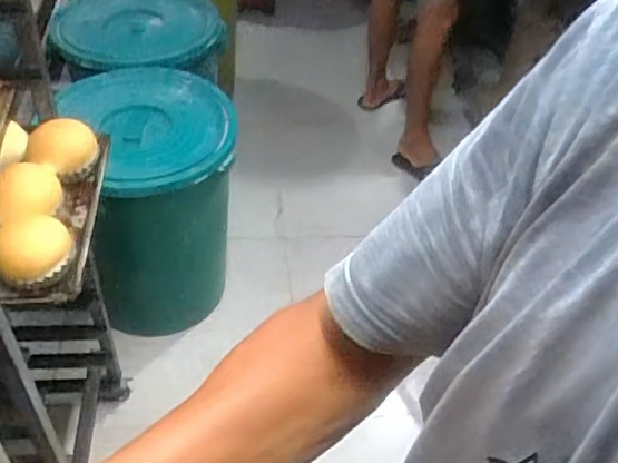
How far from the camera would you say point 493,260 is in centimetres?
29.0

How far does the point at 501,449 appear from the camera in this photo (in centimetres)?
27.5

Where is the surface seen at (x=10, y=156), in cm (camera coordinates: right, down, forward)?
(-43.7, -11.0, 95.1)

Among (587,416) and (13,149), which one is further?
(13,149)

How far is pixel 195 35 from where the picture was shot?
1728mm

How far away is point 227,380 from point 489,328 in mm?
161

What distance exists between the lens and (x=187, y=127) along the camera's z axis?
1446 millimetres

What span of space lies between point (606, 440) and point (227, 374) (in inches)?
8.42

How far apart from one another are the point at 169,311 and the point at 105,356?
0.756 feet

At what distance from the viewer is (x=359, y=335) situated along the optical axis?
368 millimetres

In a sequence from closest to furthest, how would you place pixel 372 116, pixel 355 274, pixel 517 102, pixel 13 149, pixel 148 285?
pixel 517 102 → pixel 355 274 → pixel 13 149 → pixel 148 285 → pixel 372 116

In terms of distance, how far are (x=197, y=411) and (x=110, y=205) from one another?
968 mm

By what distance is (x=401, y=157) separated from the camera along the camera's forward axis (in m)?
2.279

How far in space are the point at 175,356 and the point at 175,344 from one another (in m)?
0.036

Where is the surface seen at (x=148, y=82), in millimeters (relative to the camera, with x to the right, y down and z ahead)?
(-381, -353, 1559)

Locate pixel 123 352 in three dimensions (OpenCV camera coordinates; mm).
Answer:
(-452, 294, 1592)

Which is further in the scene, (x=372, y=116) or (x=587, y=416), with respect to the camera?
(x=372, y=116)

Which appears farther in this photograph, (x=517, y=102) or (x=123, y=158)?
(x=123, y=158)

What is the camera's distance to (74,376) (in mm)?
1419

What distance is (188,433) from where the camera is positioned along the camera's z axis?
36.0cm

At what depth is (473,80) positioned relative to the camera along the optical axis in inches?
89.33

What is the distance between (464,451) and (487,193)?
4.52 inches

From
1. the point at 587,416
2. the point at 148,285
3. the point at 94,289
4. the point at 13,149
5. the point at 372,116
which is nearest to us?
the point at 587,416
